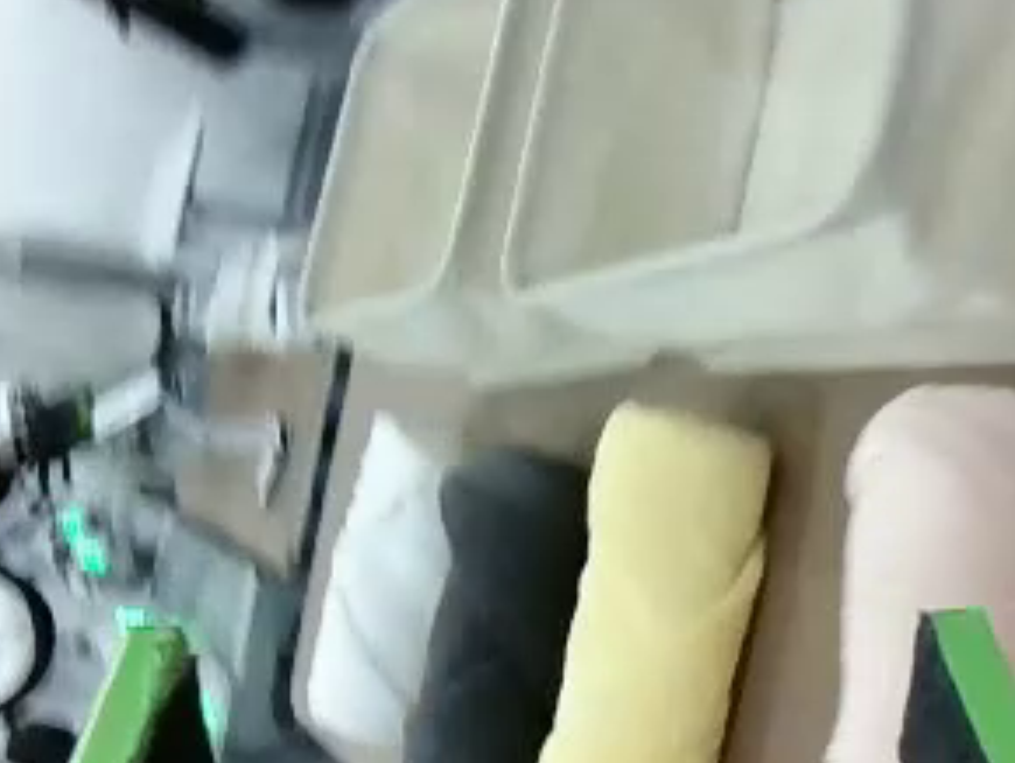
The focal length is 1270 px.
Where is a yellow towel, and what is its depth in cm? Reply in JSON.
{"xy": [680, 481], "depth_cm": 52.7}
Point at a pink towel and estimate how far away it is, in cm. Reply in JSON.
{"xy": [967, 474], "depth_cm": 37.1}
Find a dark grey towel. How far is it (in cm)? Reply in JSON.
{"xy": [516, 509], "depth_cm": 66.2}
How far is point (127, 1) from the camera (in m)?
4.535
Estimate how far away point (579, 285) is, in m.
0.511
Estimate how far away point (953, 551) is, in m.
0.367
